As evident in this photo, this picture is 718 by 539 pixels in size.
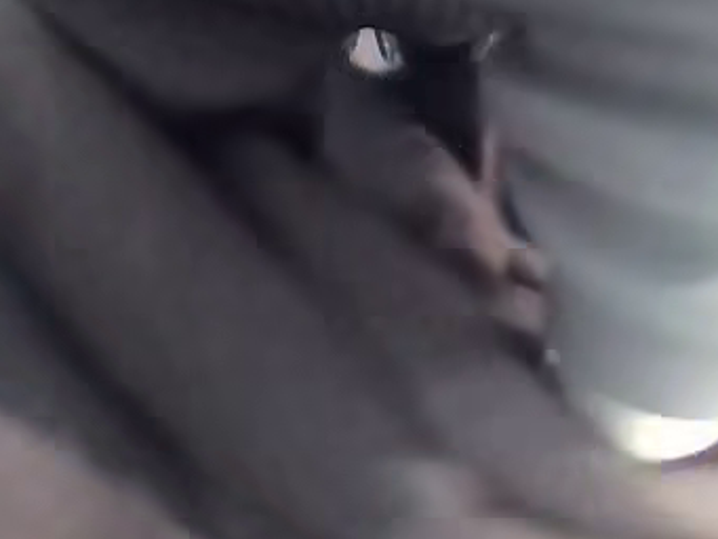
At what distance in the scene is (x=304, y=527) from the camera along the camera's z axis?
9.0 centimetres

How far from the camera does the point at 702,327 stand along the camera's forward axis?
69 mm

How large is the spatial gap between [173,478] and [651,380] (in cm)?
6.7

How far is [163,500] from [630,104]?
79 millimetres

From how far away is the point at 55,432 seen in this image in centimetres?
8.9

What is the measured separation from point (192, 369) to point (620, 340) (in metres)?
0.057

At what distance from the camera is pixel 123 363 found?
0.306 feet

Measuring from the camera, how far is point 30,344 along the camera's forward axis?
9.5 centimetres

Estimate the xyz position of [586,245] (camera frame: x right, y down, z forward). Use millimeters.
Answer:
(24, -2, 69)

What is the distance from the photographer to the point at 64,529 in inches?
3.23

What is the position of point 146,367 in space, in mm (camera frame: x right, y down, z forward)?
(-31, 14, 92)

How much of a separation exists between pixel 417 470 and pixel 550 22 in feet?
0.189

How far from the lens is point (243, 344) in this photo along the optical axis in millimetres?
91

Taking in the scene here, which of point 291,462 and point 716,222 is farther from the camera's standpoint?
point 291,462

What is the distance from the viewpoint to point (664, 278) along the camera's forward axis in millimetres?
67

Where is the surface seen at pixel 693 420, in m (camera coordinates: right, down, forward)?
(0.043, 0.019, 0.082)

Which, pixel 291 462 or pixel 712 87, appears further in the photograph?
pixel 291 462

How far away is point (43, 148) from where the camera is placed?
0.320ft

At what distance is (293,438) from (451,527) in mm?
25

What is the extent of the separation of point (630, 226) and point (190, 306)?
0.059 m
